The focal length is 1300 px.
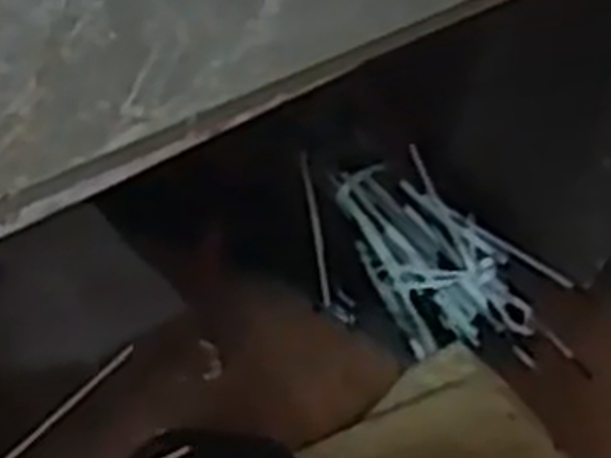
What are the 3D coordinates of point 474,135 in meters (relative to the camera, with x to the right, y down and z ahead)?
(0.145, -0.082, 1.143)

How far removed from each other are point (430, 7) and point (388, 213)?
2.642ft

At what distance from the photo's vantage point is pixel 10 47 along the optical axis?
0.361 m

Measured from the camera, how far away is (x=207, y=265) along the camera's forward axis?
1.159 metres

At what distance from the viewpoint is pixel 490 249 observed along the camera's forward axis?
1.127 m

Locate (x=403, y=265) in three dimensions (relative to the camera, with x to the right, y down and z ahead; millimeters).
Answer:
(86, 32, 1175)

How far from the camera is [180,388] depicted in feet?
3.817

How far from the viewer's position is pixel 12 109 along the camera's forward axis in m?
0.353

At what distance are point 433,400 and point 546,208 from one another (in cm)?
19.2

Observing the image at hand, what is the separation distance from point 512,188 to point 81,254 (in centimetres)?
37.9

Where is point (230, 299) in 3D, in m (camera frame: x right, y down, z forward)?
(-0.067, 0.063, 1.161)

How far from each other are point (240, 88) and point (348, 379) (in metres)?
0.810

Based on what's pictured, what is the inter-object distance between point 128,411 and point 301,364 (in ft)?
0.521

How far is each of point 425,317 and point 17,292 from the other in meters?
0.361

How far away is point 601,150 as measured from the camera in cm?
98.2

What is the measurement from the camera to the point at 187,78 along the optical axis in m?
0.360

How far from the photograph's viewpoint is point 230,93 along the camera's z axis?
14.17 inches

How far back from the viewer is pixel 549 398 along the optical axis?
1190 mm
